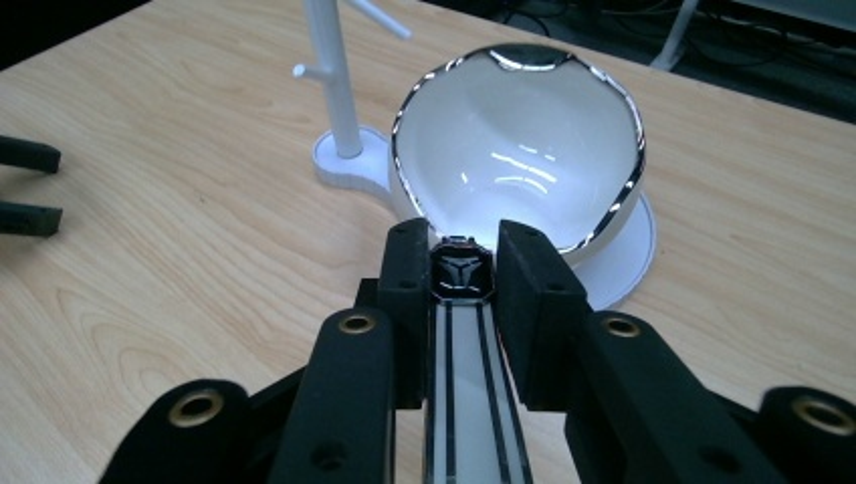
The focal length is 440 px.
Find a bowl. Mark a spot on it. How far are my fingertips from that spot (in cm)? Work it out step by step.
Where the fingertips would meet: pixel (462, 267), depth ~ 11.2 cm
Bowl: pixel (517, 140), depth ~ 29.0 cm
Ahead = object depth - fingertip depth = 29.0 - 11.2 = 17.8 cm
Right of the fingertips ~ 5.1 cm
Down from the fingertips ~ -7.4 cm
Total distance = sqrt(ahead**2 + right**2 + down**2) = sqrt(17.8**2 + 5.1**2 + (-7.4)**2) = 19.9 cm
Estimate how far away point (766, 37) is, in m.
1.649
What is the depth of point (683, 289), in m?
0.274
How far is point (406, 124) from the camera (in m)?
0.246
